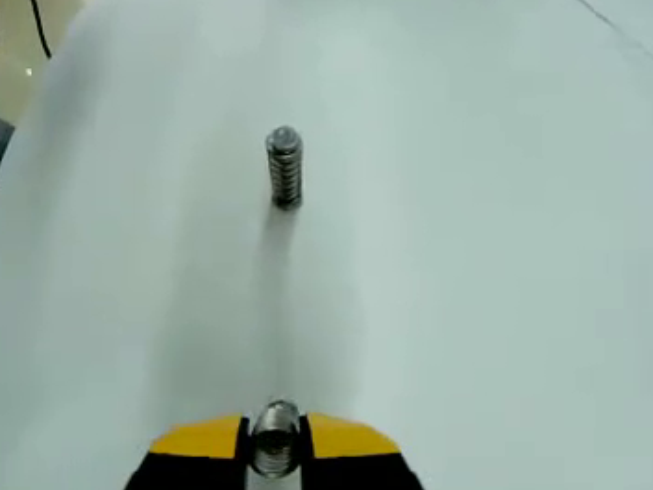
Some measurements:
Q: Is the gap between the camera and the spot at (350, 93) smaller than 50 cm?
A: yep
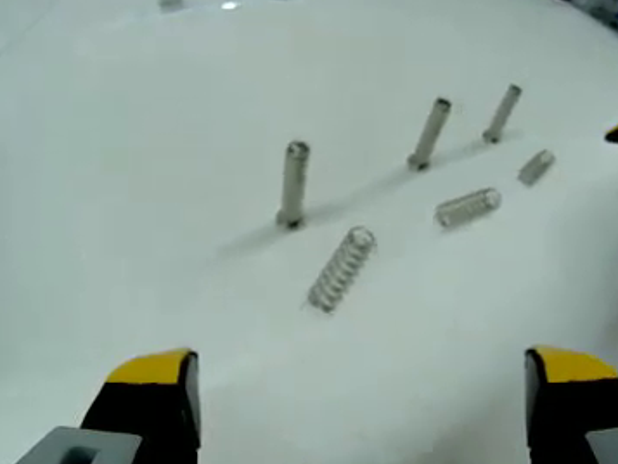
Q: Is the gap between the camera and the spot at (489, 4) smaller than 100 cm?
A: yep
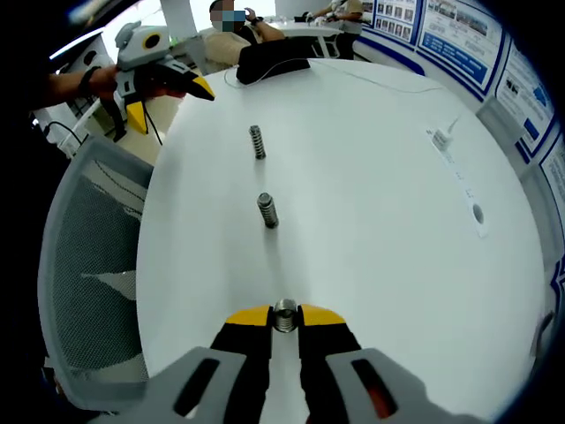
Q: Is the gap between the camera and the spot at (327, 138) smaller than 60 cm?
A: yep
